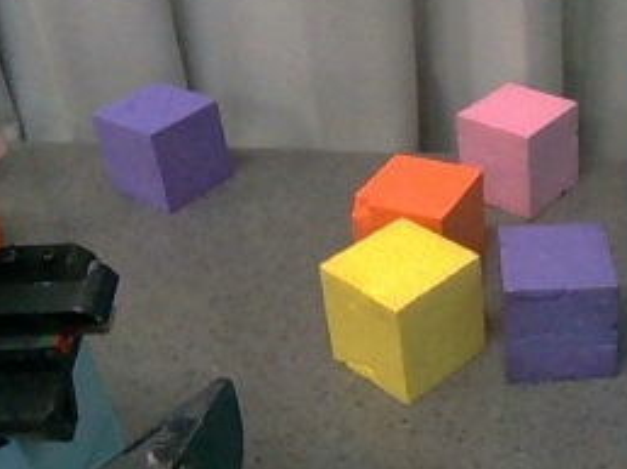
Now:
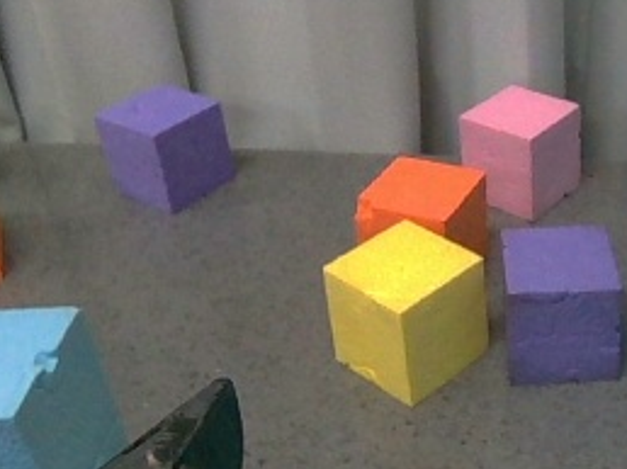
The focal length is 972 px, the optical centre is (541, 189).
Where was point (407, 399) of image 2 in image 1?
[403, 397]
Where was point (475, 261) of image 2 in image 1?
[471, 258]
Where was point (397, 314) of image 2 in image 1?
[393, 312]
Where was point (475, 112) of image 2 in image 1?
[472, 110]
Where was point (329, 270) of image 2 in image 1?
[325, 268]
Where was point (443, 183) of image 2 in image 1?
[440, 181]
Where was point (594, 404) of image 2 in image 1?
[591, 402]
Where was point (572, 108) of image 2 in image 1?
[569, 105]
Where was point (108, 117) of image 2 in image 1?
[105, 116]
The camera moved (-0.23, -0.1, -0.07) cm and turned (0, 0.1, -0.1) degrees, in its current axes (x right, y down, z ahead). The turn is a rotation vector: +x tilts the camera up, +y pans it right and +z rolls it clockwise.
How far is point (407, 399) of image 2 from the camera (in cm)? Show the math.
In image 1: (403, 397)
Lens distortion: small
Corrected for the turn = (403, 397) rotated by (0, -0.1, 0.1) degrees = (401, 397)
Disparity in x = 401 - 407 = -6 px, too small to triangulate
Depth by eye ≈ 49.0 cm
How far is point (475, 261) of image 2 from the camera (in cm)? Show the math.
In image 1: (471, 258)
Lens distortion: small
Corrected for the turn = (471, 258) rotated by (0, -0.1, 0.1) degrees = (469, 258)
Disparity in x = 469 - 475 = -6 px, too small to triangulate
Depth by eye ≈ 49.3 cm
